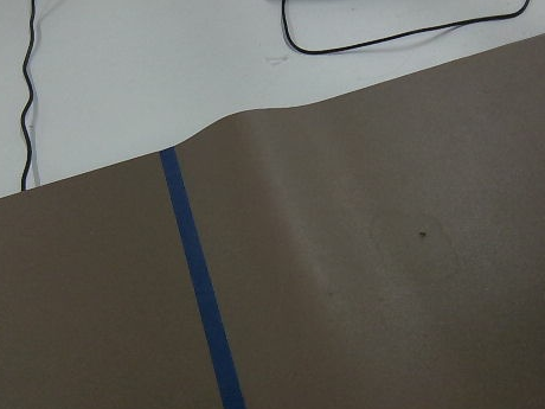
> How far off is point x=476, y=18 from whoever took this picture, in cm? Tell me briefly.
Looks like 55.6 cm.
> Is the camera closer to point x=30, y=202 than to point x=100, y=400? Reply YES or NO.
NO
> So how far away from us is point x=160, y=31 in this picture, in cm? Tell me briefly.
About 59.9 cm.
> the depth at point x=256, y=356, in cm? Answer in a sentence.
Point x=256, y=356 sits about 26.7 cm away.
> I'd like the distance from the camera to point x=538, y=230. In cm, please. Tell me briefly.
About 29.1 cm from the camera.
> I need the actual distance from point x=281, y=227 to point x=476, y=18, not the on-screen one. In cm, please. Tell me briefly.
About 37.3 cm apart.
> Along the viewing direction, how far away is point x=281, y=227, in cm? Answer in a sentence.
That's 30.9 cm.
